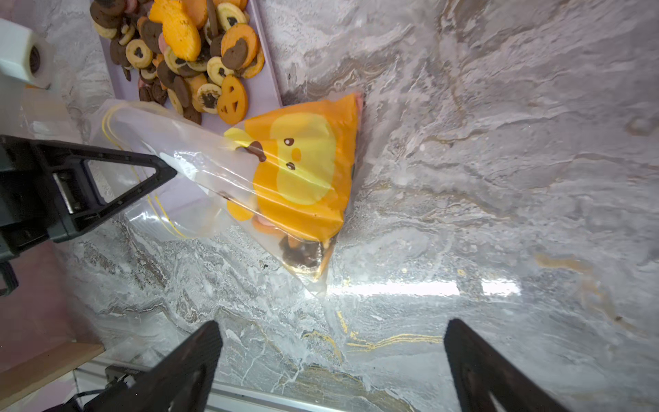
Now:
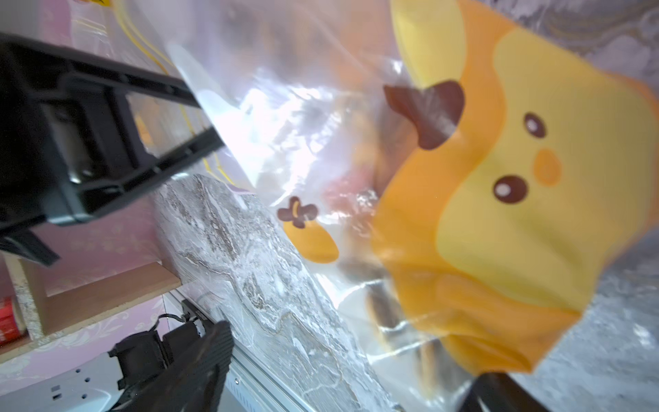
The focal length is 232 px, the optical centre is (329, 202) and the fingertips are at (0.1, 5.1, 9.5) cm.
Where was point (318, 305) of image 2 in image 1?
[240, 286]
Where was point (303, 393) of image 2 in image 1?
[242, 381]
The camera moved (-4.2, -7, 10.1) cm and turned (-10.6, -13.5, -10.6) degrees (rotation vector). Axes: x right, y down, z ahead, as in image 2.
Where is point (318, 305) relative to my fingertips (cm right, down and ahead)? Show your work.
Match in image 1: (240, 286)
Lens distortion: small
With the camera's turn undone = (240, 286) rotated by (10.6, 13.5, 10.6) degrees = (292, 225)
Parallax in y = 225 - 305 = -80 px
Pixels from centre = 225 - 202 = 23 px
Depth = (focal length × move down - pixels from centre × move ahead) / parallax = (232 × (-7) - 23 × 10.1) / (-80) = (-1624 - 232.3) / (-80) = -1856.3 / (-80) = 23.2 cm
Right of the camera ≈ -1.2 cm
Down from the camera ≈ 9.6 cm
From the fingertips = (right, down, depth) - fingertips = (-1.2, 9.6, 23.2) - (0.1, 5.1, 9.5) = (-1.3, 4.5, 13.7) cm
Between the fingers? no
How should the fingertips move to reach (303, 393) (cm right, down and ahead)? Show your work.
Match in image 1: (242, 381)
Lens distortion: small
With the camera's turn undone = (242, 381) rotated by (10.6, 13.5, 10.6) degrees = (284, 301)
Parallax in y = 301 - 393 = -92 px
Pixels from centre = 301 - 202 = 99 px
Depth = (focal length × move down - pixels from centre × move ahead) / parallax = (232 × (-7) - 99 × 10.1) / (-92) = (-1624 - 999.9) / (-92) = -2623.9 / (-92) = 28.5 cm
Right of the camera ≈ -3.2 cm
Down from the camera ≈ 22.1 cm
From the fingertips = (right, down, depth) - fingertips = (-3.2, 22.1, 28.5) - (0.1, 5.1, 9.5) = (-3.3, 17.0, 19.0) cm
Between the fingers? no
